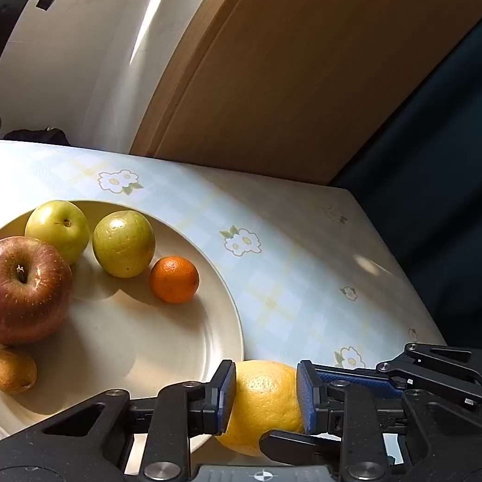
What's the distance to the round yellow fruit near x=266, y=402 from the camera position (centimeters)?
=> about 15.0 cm
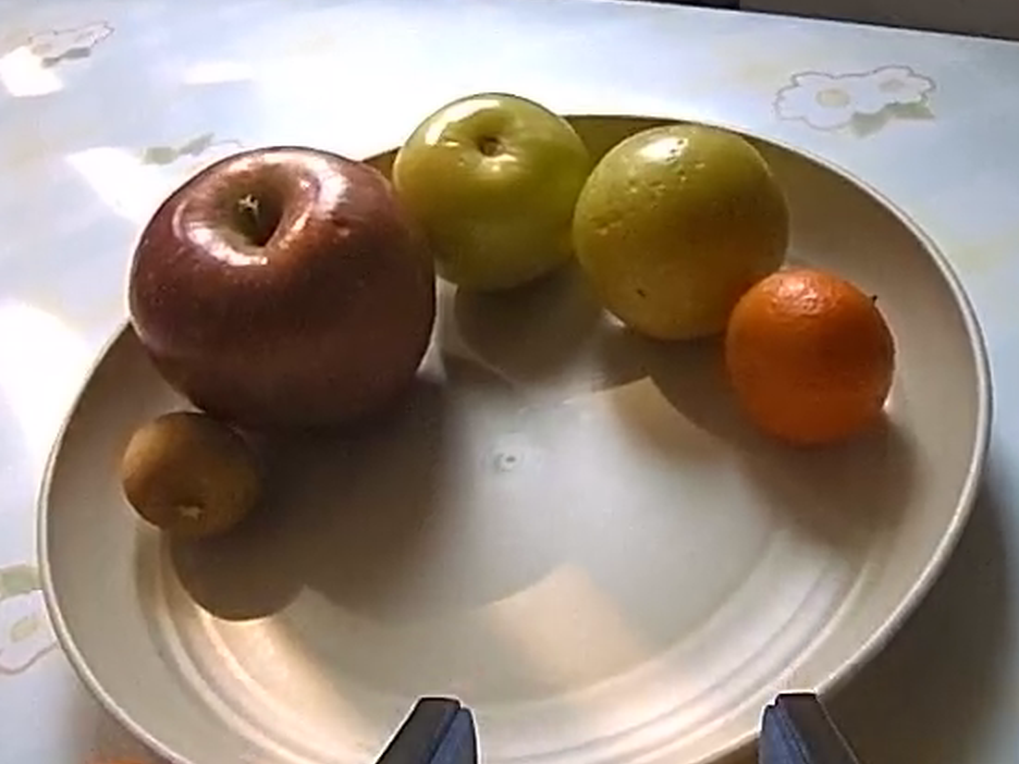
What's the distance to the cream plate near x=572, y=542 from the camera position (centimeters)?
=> about 28.0 cm
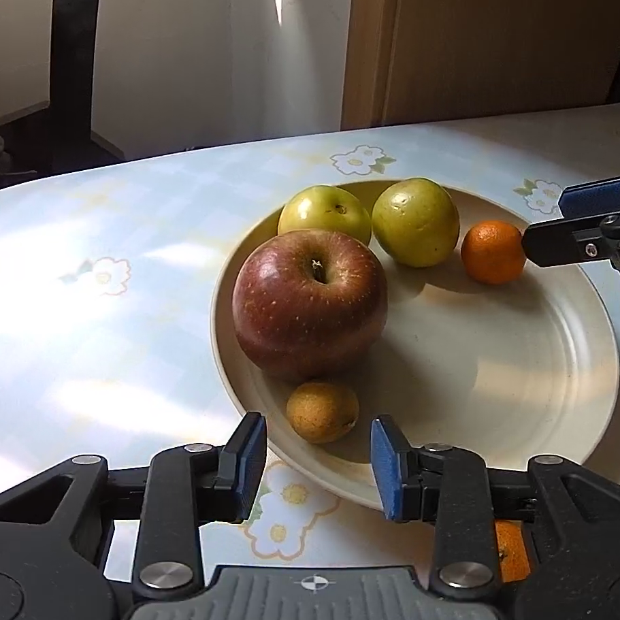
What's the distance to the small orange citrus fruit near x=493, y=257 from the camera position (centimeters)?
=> about 25.7 cm
